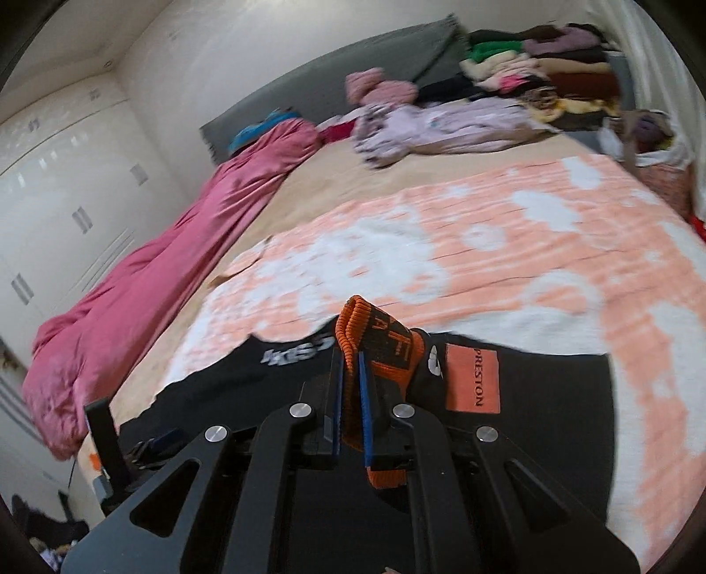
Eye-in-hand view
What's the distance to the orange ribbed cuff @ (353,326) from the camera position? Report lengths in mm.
118 mm

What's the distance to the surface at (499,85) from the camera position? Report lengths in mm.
952 mm

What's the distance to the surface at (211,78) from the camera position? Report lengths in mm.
1574 mm

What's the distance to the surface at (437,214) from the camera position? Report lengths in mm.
431 mm

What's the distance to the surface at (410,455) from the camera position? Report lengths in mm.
62 mm

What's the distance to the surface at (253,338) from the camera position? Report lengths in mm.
349 mm

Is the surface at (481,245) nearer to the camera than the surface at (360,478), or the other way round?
The surface at (360,478)

